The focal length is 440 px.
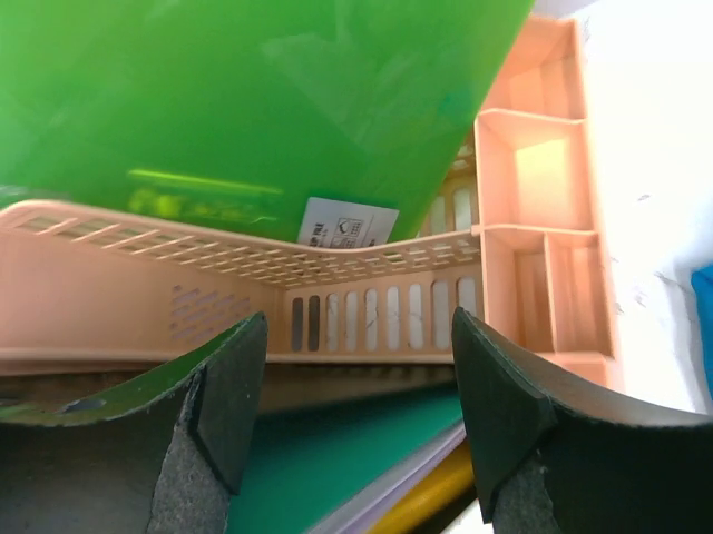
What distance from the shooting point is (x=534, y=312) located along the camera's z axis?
0.28 meters

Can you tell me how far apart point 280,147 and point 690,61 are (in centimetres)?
28.9

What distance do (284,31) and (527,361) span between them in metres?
0.21

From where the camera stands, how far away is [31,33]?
208 millimetres

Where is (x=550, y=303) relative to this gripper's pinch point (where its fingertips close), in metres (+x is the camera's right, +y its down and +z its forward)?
(0.117, 0.003, 0.117)

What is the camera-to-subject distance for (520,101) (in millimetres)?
354

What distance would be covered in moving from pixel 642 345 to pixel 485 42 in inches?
8.57

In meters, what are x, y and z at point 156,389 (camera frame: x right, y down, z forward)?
(-0.039, 0.023, 0.083)

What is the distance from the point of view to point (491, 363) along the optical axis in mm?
104

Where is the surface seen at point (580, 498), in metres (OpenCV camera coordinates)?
(0.032, 0.034, 0.064)

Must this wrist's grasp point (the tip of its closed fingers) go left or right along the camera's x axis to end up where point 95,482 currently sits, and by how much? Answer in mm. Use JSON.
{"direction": "left", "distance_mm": 33}

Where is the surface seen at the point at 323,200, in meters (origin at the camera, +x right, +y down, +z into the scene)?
(-0.028, -0.049, 0.315)

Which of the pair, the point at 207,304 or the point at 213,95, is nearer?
the point at 213,95

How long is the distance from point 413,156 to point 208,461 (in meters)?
0.25

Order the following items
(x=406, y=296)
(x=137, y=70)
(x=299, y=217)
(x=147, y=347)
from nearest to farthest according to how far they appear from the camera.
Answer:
(x=137, y=70)
(x=299, y=217)
(x=147, y=347)
(x=406, y=296)

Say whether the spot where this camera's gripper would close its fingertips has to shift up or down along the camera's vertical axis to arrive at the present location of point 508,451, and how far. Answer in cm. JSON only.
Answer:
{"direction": "down", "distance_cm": 2.0}

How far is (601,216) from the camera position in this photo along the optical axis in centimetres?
28.7

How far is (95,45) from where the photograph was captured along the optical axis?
0.22m

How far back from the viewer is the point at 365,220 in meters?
0.33

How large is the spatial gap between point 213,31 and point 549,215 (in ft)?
0.79

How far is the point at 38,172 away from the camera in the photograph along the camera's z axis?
0.837 ft

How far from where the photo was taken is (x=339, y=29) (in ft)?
0.77

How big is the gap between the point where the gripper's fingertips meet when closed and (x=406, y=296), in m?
0.26

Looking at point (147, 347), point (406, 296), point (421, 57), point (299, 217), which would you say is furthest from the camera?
point (406, 296)

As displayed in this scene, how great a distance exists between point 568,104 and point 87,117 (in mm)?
332

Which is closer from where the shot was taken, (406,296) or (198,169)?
(198,169)
